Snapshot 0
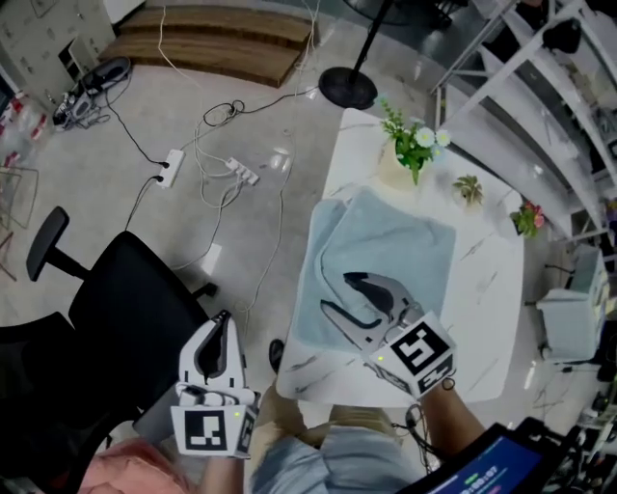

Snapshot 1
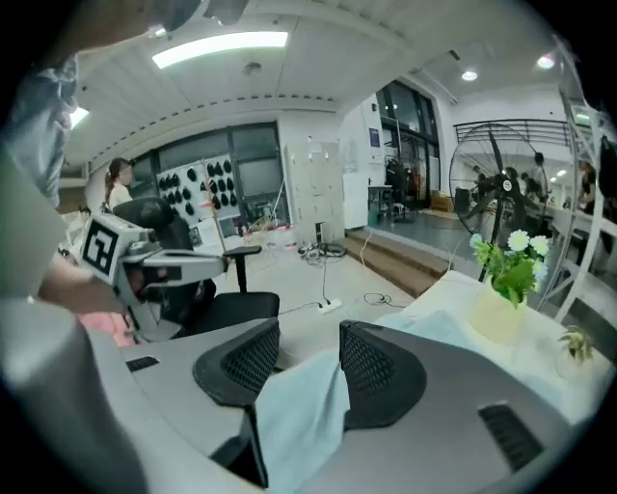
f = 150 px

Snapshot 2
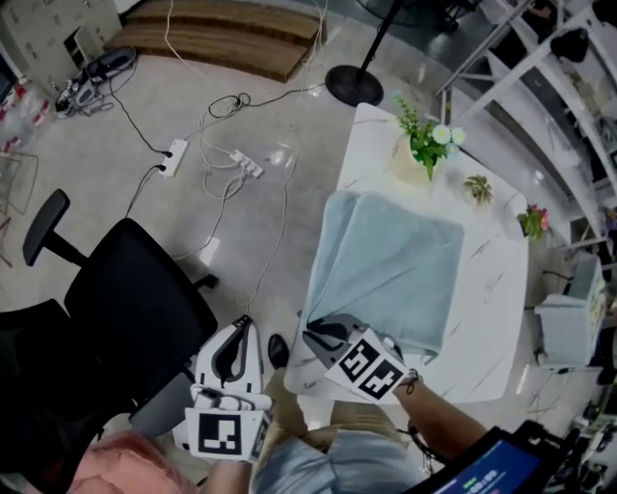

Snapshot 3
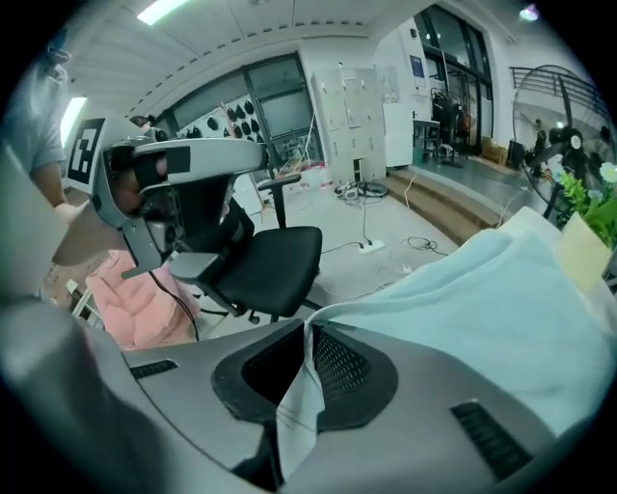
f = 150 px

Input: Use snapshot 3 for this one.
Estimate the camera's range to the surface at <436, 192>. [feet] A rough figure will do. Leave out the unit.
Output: 4
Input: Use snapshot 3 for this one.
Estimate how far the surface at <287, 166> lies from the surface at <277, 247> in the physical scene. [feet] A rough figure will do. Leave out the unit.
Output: 7
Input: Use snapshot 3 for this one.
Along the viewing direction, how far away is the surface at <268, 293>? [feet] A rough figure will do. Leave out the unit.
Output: 2
